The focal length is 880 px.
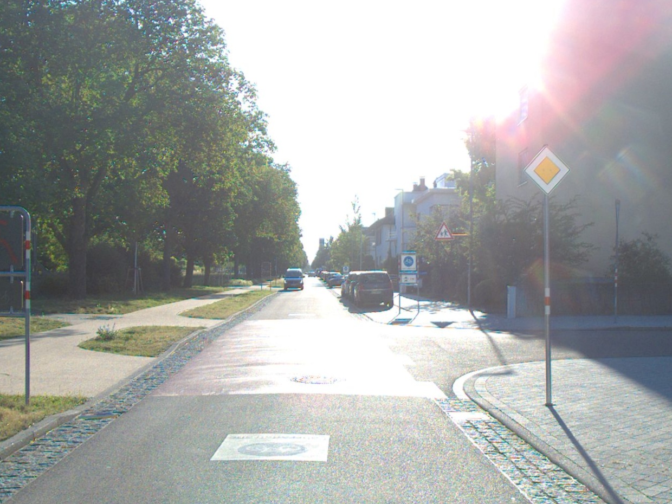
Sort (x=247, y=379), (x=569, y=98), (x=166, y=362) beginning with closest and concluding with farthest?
(x=247, y=379) → (x=166, y=362) → (x=569, y=98)

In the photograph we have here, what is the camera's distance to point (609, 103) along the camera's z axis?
118 feet

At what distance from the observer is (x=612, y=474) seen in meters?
6.95

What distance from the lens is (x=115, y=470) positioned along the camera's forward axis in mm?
7054

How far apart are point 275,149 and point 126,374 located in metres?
56.1

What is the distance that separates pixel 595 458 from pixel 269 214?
6369cm

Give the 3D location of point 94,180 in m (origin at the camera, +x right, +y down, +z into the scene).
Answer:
(-9.11, -2.58, 33.20)

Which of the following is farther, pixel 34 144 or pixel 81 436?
pixel 34 144

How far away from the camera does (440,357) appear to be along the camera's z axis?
16.4 m

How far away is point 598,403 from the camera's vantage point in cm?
1050

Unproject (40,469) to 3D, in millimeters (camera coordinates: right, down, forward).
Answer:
(-2446, 1713, 7258)

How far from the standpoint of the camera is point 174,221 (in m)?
52.2

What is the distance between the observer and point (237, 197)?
196 ft

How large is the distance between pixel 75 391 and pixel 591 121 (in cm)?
2888

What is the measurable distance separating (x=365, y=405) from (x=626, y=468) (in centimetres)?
409

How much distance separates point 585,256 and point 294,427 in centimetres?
2898

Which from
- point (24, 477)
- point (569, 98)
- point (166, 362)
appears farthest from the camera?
point (569, 98)

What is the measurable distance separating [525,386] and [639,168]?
85.7 feet

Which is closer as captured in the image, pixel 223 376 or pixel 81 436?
pixel 81 436

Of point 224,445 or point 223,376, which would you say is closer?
point 224,445

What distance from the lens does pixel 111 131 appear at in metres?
31.9

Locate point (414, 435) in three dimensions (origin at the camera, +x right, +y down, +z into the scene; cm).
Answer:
(79, 176, 875)

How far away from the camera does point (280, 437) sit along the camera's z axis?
332 inches
